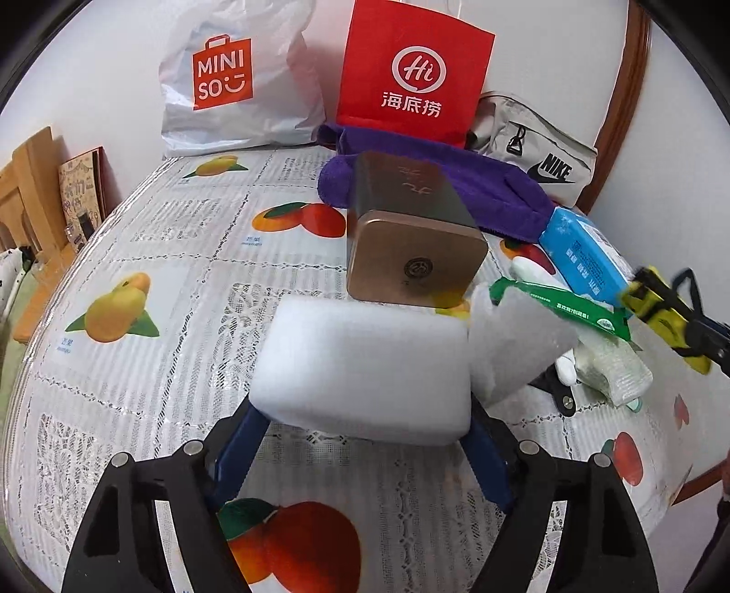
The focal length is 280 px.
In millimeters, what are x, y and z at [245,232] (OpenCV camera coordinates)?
(-94, -70, 209)

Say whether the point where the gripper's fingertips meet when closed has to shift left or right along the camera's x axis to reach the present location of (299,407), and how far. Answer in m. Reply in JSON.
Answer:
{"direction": "left", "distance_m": 0.020}

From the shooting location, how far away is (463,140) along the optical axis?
0.390 metres

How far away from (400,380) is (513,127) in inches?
21.12

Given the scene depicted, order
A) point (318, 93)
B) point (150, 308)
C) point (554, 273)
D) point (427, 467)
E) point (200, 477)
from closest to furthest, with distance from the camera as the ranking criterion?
point (200, 477)
point (427, 467)
point (150, 308)
point (554, 273)
point (318, 93)

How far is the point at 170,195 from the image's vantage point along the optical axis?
236mm

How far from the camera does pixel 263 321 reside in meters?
0.158

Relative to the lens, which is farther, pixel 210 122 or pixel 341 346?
pixel 210 122

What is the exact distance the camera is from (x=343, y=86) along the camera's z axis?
31.9 centimetres

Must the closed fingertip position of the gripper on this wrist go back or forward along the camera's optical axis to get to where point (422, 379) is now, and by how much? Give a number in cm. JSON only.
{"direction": "back", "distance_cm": 3.5}

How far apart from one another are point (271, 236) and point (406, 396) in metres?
0.172

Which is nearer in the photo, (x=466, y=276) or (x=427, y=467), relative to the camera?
(x=427, y=467)

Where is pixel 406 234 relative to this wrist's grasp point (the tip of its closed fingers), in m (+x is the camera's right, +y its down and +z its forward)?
(0.025, -0.080, 0.016)

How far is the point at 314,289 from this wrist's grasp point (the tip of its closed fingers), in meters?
0.080

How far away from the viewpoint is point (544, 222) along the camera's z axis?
0.271 m

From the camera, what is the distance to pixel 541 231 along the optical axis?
0.280 m

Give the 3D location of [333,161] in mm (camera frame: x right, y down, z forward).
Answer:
(-26, -150, 239)

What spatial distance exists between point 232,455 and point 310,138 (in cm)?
41.3

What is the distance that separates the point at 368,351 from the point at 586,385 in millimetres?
197

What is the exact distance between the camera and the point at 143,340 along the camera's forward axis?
0.133m

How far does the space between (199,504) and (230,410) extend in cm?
7.6

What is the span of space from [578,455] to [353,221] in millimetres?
221

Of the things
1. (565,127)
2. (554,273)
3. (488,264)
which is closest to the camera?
(488,264)

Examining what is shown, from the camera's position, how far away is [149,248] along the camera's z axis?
18.1 cm

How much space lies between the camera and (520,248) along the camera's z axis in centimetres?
27.3

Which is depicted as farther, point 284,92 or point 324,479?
point 284,92

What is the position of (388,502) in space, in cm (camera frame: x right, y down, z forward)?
(1.3, 8.5, 10.8)
